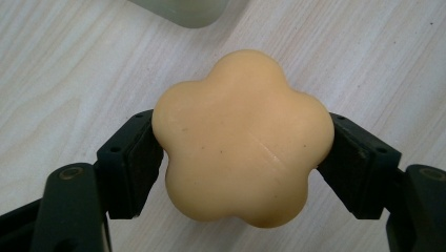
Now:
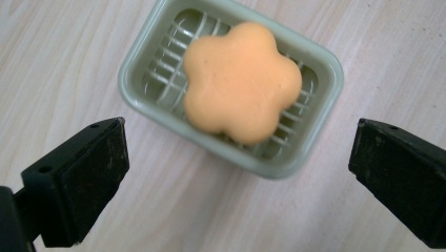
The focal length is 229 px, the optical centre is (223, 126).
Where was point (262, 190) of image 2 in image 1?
[176, 56]
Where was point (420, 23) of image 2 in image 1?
out of view
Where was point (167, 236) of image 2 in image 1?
[61, 99]
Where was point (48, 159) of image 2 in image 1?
on the gripper
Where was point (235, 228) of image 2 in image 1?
[139, 96]
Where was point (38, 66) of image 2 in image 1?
out of view
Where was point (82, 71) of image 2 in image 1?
out of view
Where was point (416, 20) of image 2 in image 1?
out of view
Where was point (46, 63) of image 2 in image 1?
out of view
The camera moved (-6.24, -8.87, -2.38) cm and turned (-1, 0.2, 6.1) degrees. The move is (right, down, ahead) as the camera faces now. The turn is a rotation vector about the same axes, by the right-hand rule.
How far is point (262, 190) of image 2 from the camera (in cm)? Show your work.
In image 1: (176, 56)
Lens distortion: small
With the camera's turn undone = (176, 56) rotated by (1, -0.2, -6.1) degrees = (167, 57)
Parallax in y = 57 - 190 = -133 px
Pixels from centre = 57 - 126 = -69 px
Depth = (focal length × move down - pixels from centre × move ahead) / parallax = (229 × (-8.87) - (-69) × (-2.38)) / (-133) = (-2031.23 - 164.22) / (-133) = -2195.45 / (-133) = 16.5 cm
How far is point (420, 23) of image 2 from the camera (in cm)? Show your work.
In image 1: out of view, so can't triangulate
Depth by eye ≈ 16.7 cm
